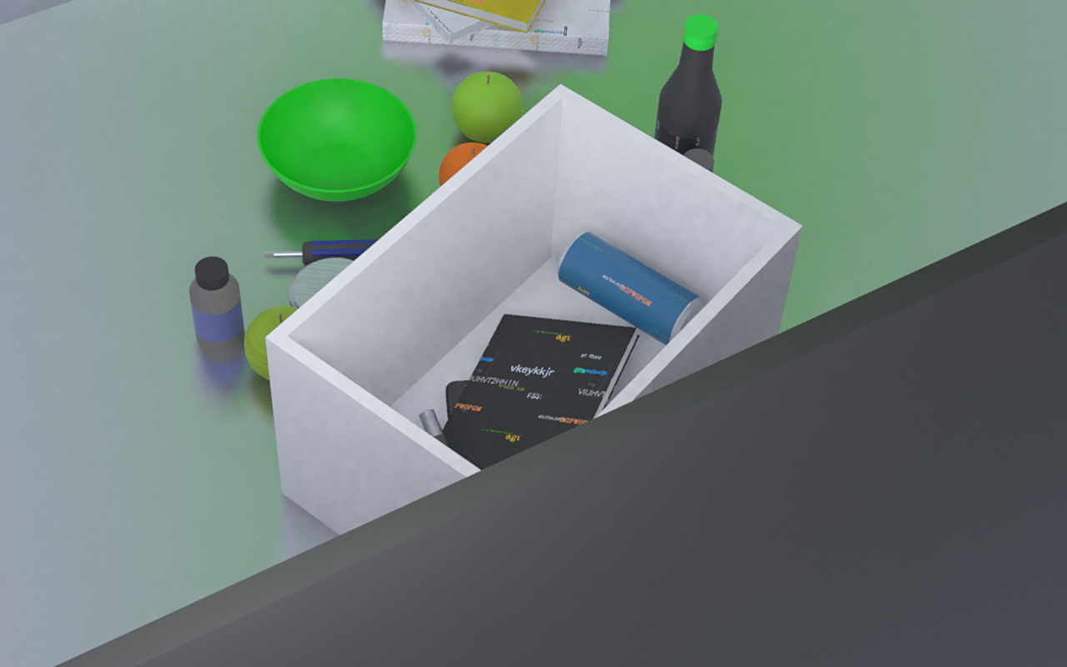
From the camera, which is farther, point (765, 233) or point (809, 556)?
point (765, 233)

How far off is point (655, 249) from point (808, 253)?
212mm

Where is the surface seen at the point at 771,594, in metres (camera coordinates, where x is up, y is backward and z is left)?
(-0.185, -1.365, -0.168)

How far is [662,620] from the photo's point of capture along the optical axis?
1296 mm

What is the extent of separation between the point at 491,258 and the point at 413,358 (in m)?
0.118

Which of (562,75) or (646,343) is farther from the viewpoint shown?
(562,75)

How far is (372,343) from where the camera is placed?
1.665 meters

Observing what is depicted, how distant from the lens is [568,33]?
2051 mm

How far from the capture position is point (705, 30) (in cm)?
176.1

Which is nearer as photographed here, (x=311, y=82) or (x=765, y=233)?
(x=765, y=233)

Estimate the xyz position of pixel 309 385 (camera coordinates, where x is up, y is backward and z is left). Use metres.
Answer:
(-0.041, -1.534, 0.178)

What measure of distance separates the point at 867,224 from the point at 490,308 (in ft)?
1.304

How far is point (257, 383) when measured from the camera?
1.777m

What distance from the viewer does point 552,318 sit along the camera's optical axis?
1836mm

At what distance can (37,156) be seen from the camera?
194.3cm

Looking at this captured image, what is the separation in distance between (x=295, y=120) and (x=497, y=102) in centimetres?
20.6

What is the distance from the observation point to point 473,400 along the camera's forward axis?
1744 mm
